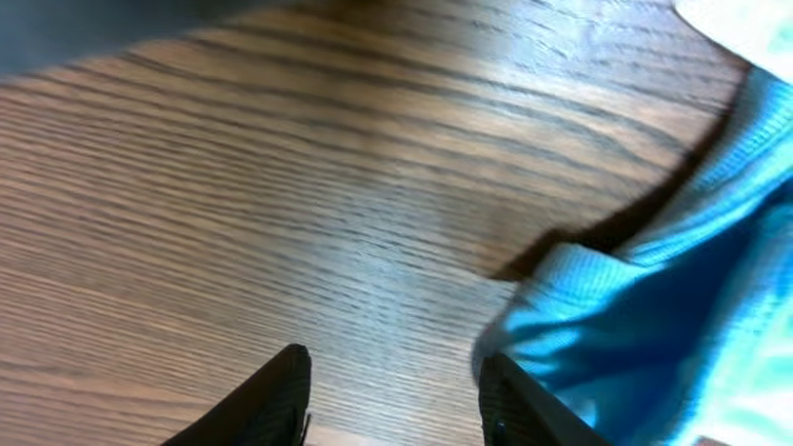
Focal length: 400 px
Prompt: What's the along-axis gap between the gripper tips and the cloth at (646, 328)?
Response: Roughly 33 mm.

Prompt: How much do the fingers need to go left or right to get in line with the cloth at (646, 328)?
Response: Right: 83 mm.

